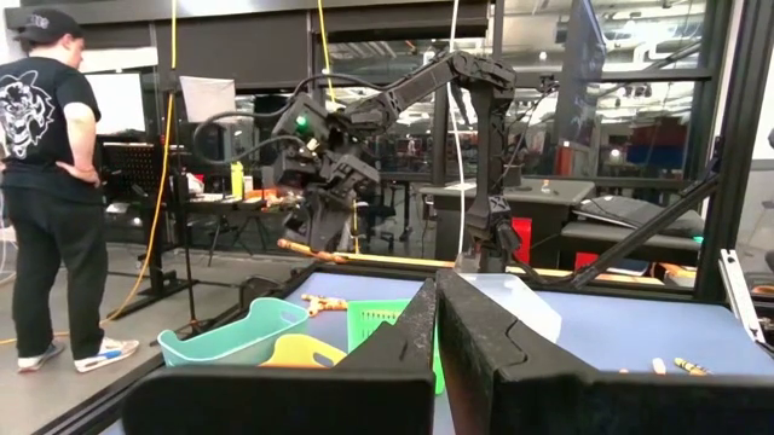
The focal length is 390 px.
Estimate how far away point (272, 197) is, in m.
2.351
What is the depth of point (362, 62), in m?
3.401
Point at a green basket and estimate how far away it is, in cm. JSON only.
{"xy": [369, 313], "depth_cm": 52.8}
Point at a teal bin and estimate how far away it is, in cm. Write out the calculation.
Location: (243, 352)
Endpoints: (165, 363), (307, 314)
Size in the image = √((307 - 165)² + (363 - 314)²) = 150 px
Real size ≈ 16.1 cm
Depth = focal length × real size / size in the image = 390 × 16.1 / 150 = 41.9 cm
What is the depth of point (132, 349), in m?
2.054
